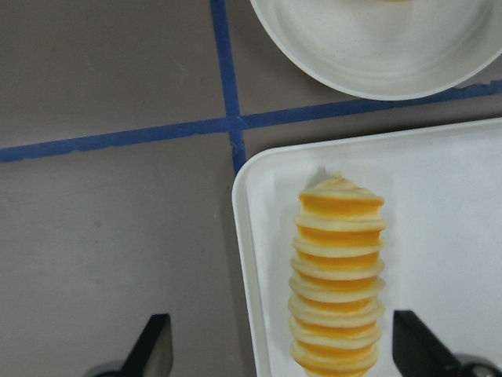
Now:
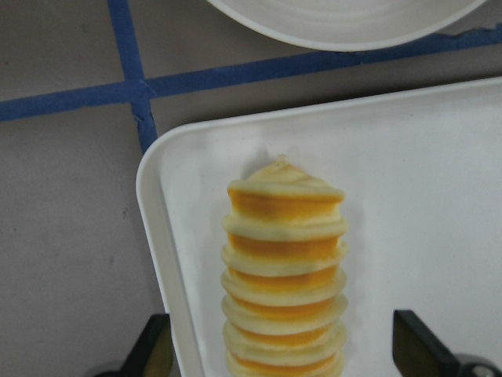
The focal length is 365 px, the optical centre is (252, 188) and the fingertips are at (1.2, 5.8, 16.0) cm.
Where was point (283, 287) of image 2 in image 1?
[341, 265]
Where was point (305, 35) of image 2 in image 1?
[358, 88]
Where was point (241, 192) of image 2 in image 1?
[312, 196]
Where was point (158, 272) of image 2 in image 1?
[244, 258]
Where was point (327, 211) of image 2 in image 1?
[373, 211]
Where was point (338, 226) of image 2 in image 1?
[380, 223]
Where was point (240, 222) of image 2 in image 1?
[311, 218]
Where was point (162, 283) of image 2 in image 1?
[246, 267]
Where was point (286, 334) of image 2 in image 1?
[342, 302]
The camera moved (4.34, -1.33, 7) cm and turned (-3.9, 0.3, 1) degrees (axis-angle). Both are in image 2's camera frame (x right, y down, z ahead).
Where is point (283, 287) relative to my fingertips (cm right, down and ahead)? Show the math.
Same point in image 1: (341, 265)
Lens distortion: small
With the camera's turn undone = (341, 265) rotated by (3.9, -0.3, -1) degrees = (339, 238)
Shift in x = 339 - 283 = 56 px
Pixels from centre = 339 - 252 = 87 px
Depth = (focal length * move right - pixels from centre * move ahead) / shift = (365 * 4.34 - 87 * 7) / 56 = (1584.1 - 609) / 56 = 975.1 / 56 = 17.4 cm
Right of the camera = (x - centre x) * depth / focal length = (283 - 252) * 17.4 / 365 = 1.5 cm
Down from the camera = (y - centre y) * depth / focal length = (287 - 188) * 17.4 / 365 = 4.7 cm
From the fingertips = (right, down, depth) - fingertips = (1.5, 4.7, 17.4) - (1.2, 5.8, 16.0) = (0.3, -1.1, 1.4) cm
Between the fingers? maybe
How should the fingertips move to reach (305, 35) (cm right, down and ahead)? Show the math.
Same point in image 1: (358, 88)
Lens distortion: small
With the camera's turn undone = (358, 88) rotated by (3.9, -0.3, -1) degrees = (356, 59)
Shift in x = 356 - 305 = 51 px
Pixels from centre = 356 - 252 = 104 px
Depth = (focal length * move right - pixels from centre * move ahead) / shift = (365 * 4.34 - 104 * 7) / 51 = (1584.1 - 728) / 51 = 856.1 / 51 = 16.8 cm
Right of the camera = (x - centre x) * depth / focal length = (305 - 252) * 16.8 / 365 = 2.4 cm
Down from the camera = (y - centre y) * depth / focal length = (35 - 188) * 16.8 / 365 = -7.0 cm
From the fingertips = (right, down, depth) - fingertips = (2.4, -7.0, 16.8) - (1.2, 5.8, 16.0) = (1.2, -12.8, 0.8) cm
Between the fingers? no
